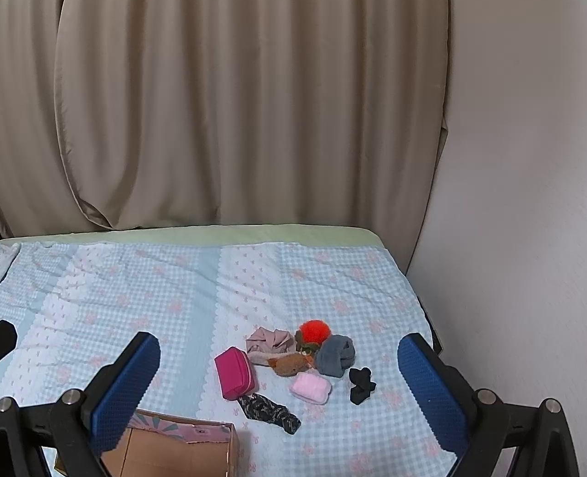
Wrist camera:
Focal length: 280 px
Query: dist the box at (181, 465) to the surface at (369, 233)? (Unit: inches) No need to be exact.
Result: 36 in
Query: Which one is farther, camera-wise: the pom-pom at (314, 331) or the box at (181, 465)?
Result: the pom-pom
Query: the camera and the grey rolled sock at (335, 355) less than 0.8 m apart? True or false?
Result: true
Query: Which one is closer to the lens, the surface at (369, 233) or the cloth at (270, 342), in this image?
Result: the cloth at (270, 342)
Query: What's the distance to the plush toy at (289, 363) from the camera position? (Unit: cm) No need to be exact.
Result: 53 cm
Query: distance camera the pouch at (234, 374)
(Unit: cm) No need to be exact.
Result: 49 cm
